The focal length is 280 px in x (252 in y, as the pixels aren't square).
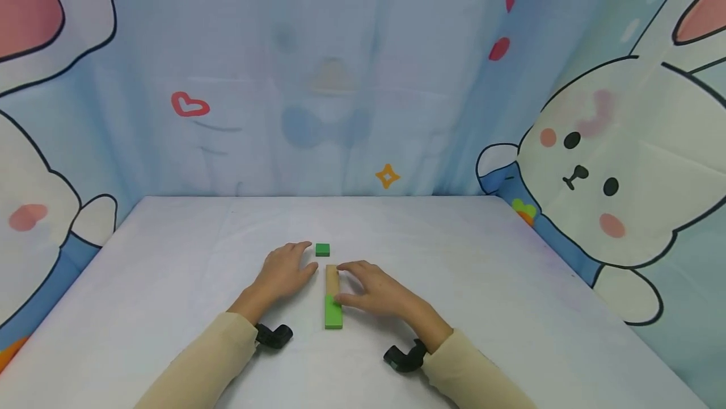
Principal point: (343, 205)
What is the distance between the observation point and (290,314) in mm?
484

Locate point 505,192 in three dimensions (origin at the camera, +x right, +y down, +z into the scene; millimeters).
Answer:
(486, -42, 838)

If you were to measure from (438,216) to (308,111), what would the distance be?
439 mm

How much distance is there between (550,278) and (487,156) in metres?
0.370

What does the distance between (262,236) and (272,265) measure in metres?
0.128

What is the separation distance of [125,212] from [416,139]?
0.715 meters

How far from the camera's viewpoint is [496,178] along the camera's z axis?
0.817 m

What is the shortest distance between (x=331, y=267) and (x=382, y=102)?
40.6 centimetres

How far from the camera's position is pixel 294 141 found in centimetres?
65.5

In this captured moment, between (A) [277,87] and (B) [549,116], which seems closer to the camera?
(A) [277,87]

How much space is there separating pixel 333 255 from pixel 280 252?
119 millimetres

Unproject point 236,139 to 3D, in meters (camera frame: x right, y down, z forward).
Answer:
(-0.247, -0.166, 0.640)

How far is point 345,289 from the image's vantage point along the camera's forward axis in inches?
20.76

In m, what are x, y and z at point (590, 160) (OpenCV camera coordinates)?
(0.523, -0.104, 0.591)

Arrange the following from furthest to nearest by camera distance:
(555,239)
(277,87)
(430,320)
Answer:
(555,239) → (277,87) → (430,320)

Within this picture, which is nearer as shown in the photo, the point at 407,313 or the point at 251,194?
the point at 407,313

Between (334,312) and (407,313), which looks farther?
(334,312)

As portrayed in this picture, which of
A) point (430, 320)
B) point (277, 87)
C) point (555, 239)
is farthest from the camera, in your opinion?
point (555, 239)

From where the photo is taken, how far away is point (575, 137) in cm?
62.5

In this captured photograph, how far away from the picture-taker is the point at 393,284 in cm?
45.9

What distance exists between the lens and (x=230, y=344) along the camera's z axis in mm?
367

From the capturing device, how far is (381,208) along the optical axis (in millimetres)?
751

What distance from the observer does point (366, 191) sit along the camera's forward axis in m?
0.790
